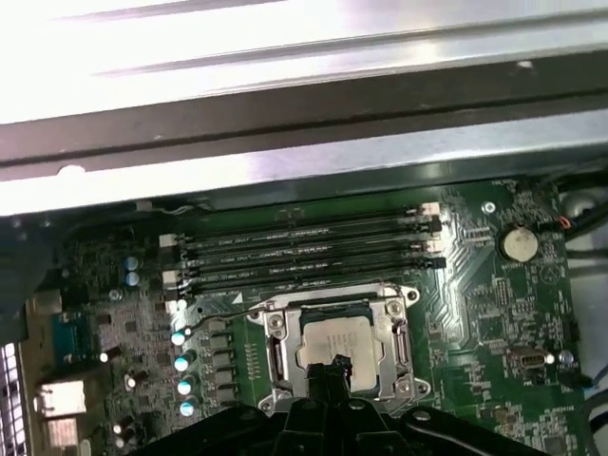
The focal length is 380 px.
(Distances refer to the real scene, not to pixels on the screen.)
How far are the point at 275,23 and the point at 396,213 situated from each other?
0.146 metres

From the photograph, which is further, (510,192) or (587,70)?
(510,192)

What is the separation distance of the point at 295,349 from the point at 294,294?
0.031m

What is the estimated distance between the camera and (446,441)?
0.099 m

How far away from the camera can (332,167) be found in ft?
0.250

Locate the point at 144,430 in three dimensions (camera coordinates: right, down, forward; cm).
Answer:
(-9.4, 11.7, 22.1)

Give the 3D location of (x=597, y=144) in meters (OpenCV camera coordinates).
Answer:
(0.060, -0.018, 0.076)

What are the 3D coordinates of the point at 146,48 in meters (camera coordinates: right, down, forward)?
(-0.101, -0.119, 0.242)

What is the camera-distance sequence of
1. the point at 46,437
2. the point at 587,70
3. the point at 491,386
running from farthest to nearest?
the point at 491,386, the point at 46,437, the point at 587,70

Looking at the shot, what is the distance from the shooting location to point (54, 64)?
241 millimetres

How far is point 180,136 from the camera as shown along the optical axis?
7.5cm

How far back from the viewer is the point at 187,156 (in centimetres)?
7.6

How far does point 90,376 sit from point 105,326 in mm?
31

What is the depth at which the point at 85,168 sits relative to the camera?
0.077 meters

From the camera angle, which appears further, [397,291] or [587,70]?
[397,291]

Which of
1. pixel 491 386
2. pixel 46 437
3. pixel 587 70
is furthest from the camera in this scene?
pixel 491 386

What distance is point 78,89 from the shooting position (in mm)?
242

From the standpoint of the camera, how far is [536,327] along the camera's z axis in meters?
0.226

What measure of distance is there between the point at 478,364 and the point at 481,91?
0.198m

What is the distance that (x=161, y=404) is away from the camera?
0.227 meters

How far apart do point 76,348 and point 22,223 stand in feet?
0.310

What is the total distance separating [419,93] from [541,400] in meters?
0.233

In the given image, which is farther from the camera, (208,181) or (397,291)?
(397,291)
